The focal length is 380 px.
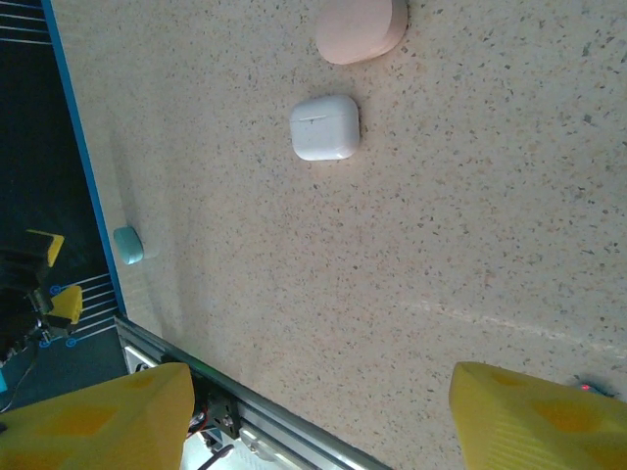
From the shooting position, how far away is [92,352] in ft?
2.509

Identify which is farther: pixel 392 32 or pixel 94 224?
pixel 94 224

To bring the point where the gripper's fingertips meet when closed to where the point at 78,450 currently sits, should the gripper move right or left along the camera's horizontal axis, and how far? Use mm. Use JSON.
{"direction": "left", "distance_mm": 36}

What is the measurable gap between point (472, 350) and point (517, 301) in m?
0.050

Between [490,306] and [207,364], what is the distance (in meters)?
0.430

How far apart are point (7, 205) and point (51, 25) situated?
1.030 ft

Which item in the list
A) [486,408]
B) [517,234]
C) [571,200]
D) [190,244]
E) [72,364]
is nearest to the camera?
[486,408]

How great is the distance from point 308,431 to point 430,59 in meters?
0.380

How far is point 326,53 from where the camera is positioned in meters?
0.251

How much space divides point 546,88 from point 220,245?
345 millimetres

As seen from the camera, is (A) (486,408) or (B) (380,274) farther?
(B) (380,274)

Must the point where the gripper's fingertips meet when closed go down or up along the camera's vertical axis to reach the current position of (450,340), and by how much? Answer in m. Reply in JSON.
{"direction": "down", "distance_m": 0.037}

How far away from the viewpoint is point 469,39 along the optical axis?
213 millimetres

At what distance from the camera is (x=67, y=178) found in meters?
0.706

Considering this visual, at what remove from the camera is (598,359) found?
21.0cm

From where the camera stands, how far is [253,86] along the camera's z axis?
34.0 cm

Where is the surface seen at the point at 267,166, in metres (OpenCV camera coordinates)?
(-0.043, -0.066, 0.354)

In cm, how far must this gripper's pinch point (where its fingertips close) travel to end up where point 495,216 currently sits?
17.9

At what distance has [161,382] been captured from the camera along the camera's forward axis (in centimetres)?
7.8

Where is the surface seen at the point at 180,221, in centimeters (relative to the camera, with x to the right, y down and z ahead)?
(-17.3, -2.2, 49.3)

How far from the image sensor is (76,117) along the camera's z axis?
0.657m

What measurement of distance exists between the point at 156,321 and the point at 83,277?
0.221 m

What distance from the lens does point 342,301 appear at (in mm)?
332

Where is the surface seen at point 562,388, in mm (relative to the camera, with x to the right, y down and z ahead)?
(48, 29, 73)

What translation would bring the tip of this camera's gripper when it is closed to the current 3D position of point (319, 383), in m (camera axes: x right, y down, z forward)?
(0.004, 0.110, 0.289)

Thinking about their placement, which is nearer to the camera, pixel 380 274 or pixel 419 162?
pixel 419 162

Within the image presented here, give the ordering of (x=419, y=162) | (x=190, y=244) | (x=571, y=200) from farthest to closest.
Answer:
(x=190, y=244) → (x=419, y=162) → (x=571, y=200)
